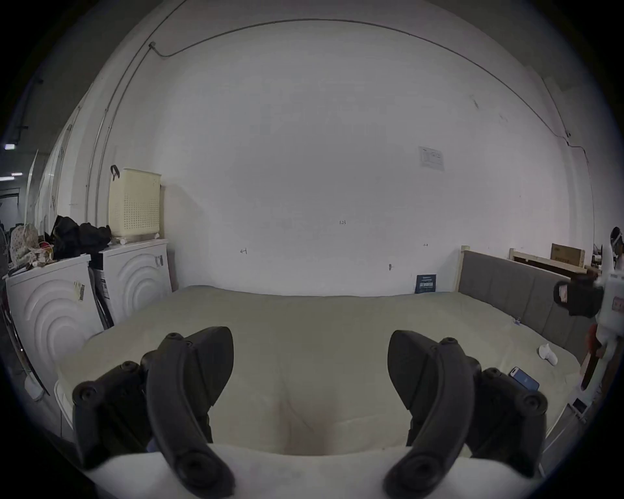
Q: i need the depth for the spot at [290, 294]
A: 47.3 in
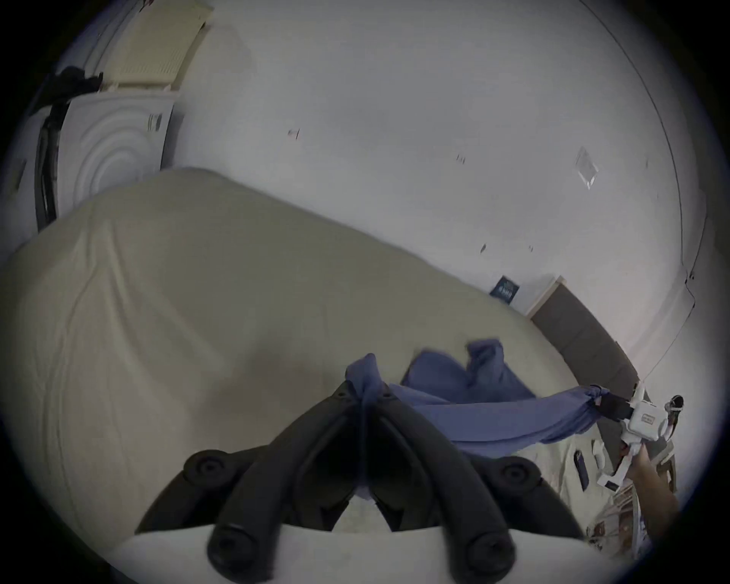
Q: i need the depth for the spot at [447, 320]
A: 22.0 in
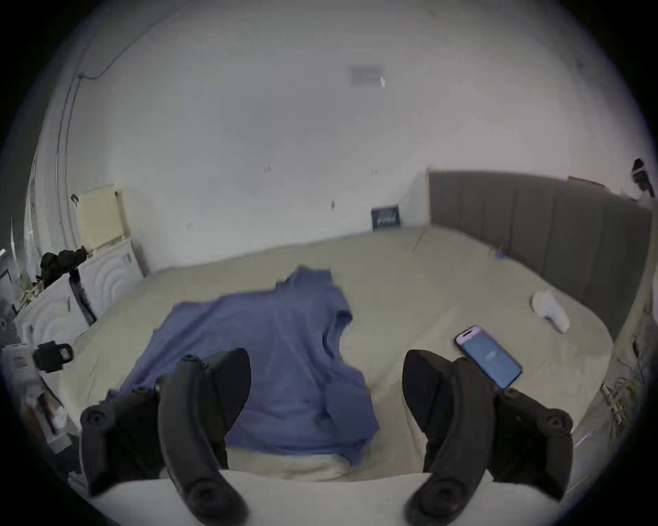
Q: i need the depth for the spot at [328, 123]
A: 36.4 in
